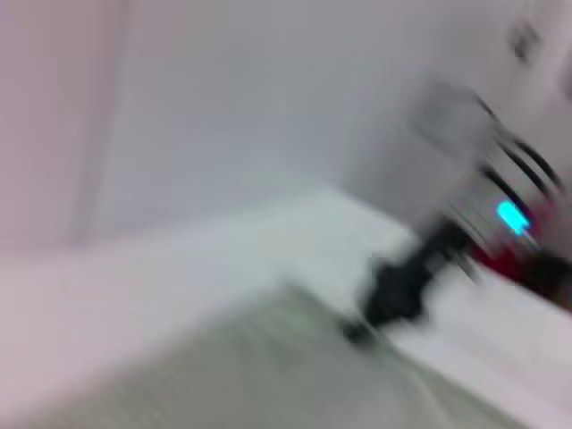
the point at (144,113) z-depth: 43 cm
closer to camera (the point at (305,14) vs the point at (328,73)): the point at (305,14)
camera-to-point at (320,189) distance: 70 cm
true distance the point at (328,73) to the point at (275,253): 22 cm
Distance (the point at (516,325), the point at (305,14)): 38 cm
